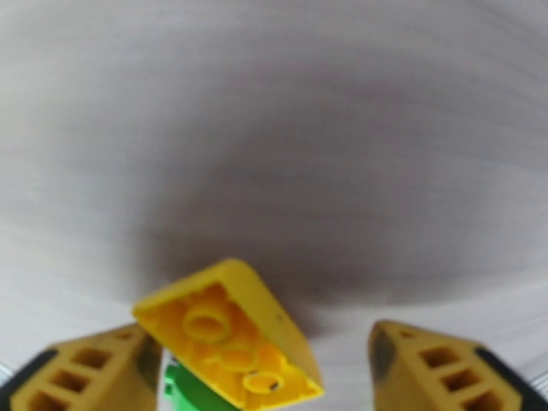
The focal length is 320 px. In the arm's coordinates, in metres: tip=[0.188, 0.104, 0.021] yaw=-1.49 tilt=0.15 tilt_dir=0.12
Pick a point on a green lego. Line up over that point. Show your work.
Green lego: at (188, 391)
Going straight down, the gripper lands at: (276, 340)
Gap right in the image ≈ -0.031 m
Gap up in the image ≈ -0.027 m
Image right, in the arm's axes = (cos(yaw), sin(yaw)) = (cos(-1.49), sin(-1.49)) = (0.081, -0.997)
Image up, in the arm's axes = (-sin(yaw), cos(yaw)) = (0.997, 0.081)
Move = gap right × image right + gap up × image up = -0.031 × (0.081, -0.997) + (-0.027) × (0.997, 0.081) = (-0.029, 0.029) m
New position = tip + move = (0.188, 0.104) + (-0.029, 0.029) = (0.159, 0.133) m
Distance to move = √((-0.029)² + 0.029²) = 0.041 m
Lined up before moving (within 0.02 m)? 0.041 ≥ 0.02, so no
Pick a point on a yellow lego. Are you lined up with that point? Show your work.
Yellow lego: at (226, 329)
Going straight down, the gripper lands at: (276, 340)
Gap right in the image ≈ -0.013 m
Gap up in the image ≈ 0.016 m
Image right, in the arm's axes = (cos(yaw), sin(yaw)) = (cos(-1.49), sin(-1.49)) = (0.081, -0.997)
Image up, in the arm's axes = (-sin(yaw), cos(yaw)) = (0.997, 0.081)
Move = gap right × image right + gap up × image up = -0.013 × (0.081, -0.997) + 0.016 × (0.997, 0.081) = (0.015, 0.014) m
New position = tip + move = (0.188, 0.104) + (0.015, 0.014) = (0.203, 0.118) m
Distance to move = √(0.015² + 0.014²) = 0.021 m
Lined up (within 0.02 m)? 0.021 ≥ 0.02, so no
